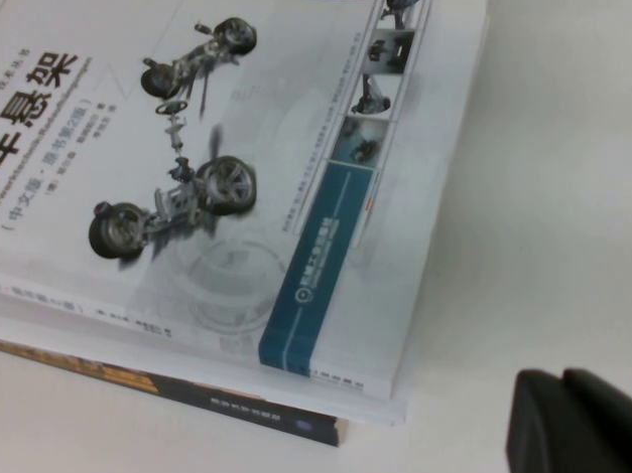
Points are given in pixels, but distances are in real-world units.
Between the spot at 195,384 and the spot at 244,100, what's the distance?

0.135 meters or so.

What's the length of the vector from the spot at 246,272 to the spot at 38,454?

About 0.147 meters apart.

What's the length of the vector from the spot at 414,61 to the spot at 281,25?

About 0.073 meters apart.

